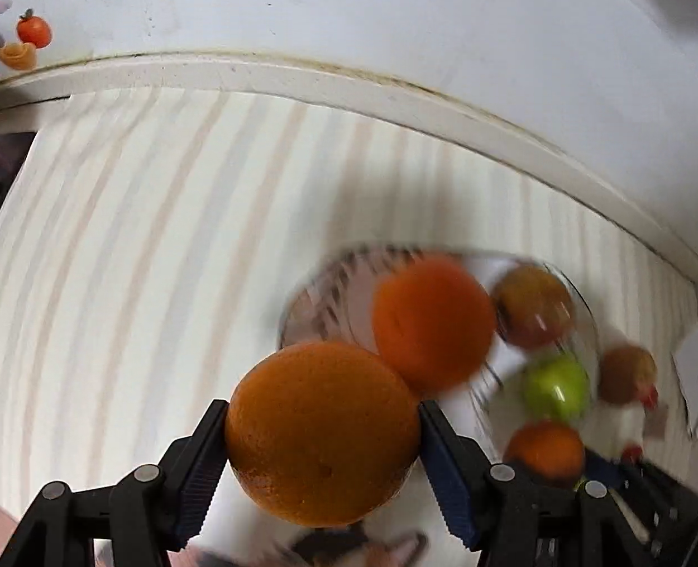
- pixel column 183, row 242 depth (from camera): 246 mm.
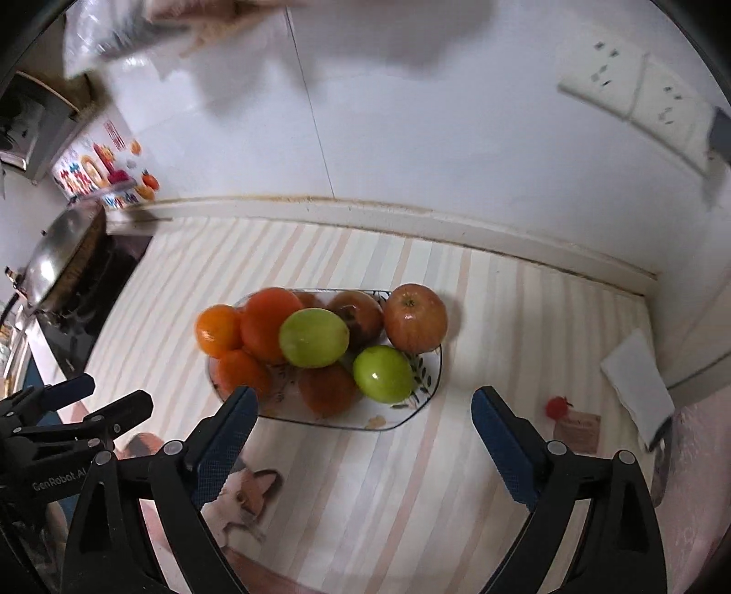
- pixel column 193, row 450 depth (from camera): 67 mm.
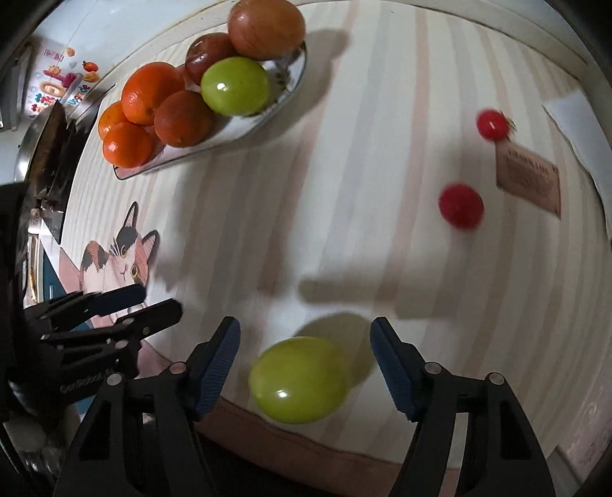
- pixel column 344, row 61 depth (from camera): 160 mm.
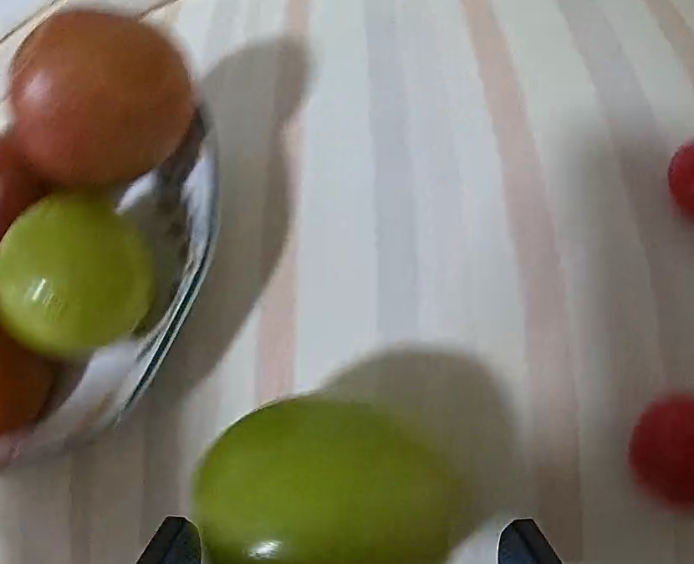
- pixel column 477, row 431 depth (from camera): 132 mm.
